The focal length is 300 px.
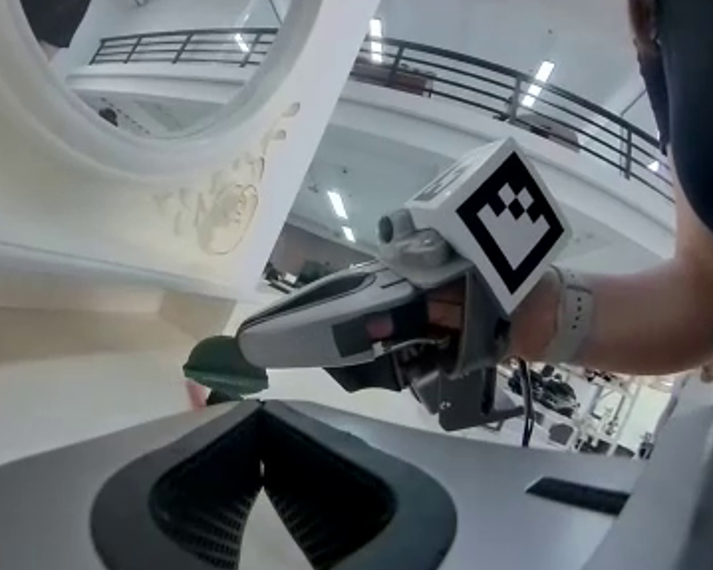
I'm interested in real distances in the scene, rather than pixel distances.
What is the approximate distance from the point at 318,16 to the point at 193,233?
43.8 cm

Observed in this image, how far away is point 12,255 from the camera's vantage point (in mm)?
74

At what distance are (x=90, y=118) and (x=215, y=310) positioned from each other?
253mm

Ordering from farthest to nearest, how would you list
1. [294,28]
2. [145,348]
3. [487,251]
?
[294,28]
[145,348]
[487,251]

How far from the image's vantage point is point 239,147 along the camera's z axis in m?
0.37

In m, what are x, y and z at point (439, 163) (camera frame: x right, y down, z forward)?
(0.831, -1.121, 2.818)

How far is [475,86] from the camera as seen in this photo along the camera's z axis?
2.83 metres

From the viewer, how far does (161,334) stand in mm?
294

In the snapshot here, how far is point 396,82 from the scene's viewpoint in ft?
9.40

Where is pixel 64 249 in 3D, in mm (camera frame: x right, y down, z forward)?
(-151, -16, 108)

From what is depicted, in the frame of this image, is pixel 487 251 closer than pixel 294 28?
Yes

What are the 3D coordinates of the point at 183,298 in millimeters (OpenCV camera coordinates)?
(-217, 22, 340)

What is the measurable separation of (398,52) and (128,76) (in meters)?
4.15

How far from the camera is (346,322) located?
6.17 inches

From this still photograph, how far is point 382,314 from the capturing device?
16.1 centimetres

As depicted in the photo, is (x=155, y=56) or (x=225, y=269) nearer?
(x=225, y=269)

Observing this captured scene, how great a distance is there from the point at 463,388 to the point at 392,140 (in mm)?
2869

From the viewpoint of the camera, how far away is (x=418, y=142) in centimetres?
262.4

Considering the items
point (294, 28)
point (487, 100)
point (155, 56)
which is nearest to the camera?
point (294, 28)

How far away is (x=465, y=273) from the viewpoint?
5.75 inches

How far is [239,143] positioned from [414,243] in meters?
0.32

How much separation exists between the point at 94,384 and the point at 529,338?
11.42 inches

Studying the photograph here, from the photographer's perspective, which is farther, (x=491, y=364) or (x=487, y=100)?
(x=487, y=100)
